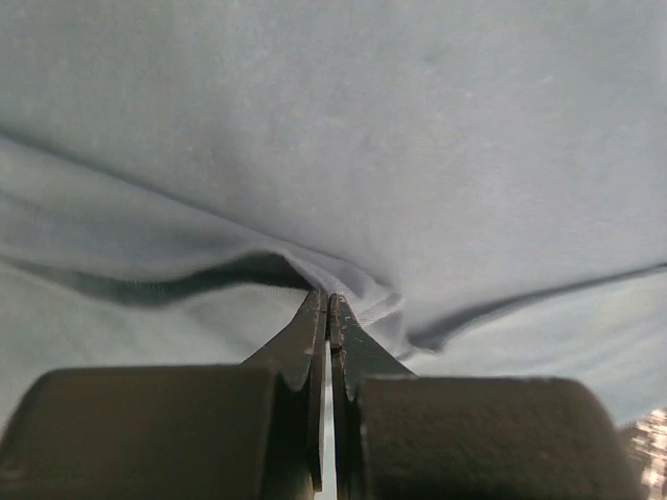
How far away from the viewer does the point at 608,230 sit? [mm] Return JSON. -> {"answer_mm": 262}
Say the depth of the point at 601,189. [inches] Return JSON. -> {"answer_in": 10.0}
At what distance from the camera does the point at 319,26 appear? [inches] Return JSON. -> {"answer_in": 7.1}
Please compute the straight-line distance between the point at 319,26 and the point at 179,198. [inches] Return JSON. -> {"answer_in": 3.9}
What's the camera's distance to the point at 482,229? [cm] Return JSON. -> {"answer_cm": 22.9}
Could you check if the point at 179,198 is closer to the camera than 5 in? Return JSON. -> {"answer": false}
